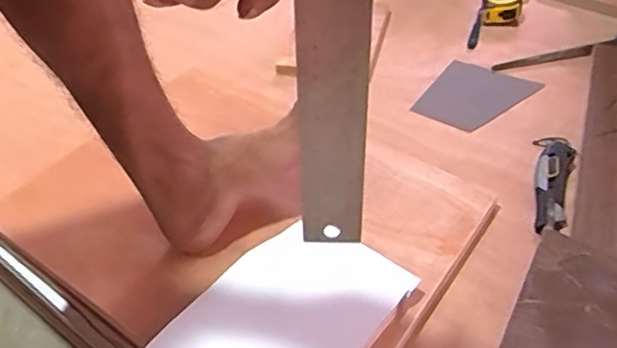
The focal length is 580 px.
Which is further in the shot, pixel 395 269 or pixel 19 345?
pixel 19 345

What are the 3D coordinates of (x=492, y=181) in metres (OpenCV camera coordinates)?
(0.222, 0.009, 0.691)

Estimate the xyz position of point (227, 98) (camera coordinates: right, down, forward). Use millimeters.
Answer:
(-115, -107, 813)

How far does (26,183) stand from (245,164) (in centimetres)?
33.3

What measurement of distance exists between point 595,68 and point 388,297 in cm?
50.6

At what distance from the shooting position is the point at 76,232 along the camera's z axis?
64.7 centimetres

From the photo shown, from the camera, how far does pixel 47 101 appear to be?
0.88 meters

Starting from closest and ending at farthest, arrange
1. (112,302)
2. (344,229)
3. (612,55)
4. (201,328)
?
(344,229) → (201,328) → (112,302) → (612,55)

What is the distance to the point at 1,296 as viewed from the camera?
3.804 ft

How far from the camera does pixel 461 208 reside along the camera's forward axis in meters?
0.64

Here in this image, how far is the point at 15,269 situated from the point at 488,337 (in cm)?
69.5

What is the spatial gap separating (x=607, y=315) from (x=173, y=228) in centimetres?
42.7

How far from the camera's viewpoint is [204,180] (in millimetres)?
575

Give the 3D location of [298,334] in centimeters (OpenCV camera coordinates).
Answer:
(-0.9, 14.6, 52.3)

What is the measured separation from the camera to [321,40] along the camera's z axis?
1.115ft

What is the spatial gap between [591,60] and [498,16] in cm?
16.5

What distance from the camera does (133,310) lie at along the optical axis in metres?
0.58

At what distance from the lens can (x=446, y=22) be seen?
0.95m

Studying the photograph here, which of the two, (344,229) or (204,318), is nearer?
(344,229)

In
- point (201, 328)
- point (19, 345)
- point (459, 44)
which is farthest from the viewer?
point (19, 345)

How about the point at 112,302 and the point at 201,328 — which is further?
the point at 112,302

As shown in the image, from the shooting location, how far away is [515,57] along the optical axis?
0.87 metres

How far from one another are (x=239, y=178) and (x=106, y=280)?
0.578 feet
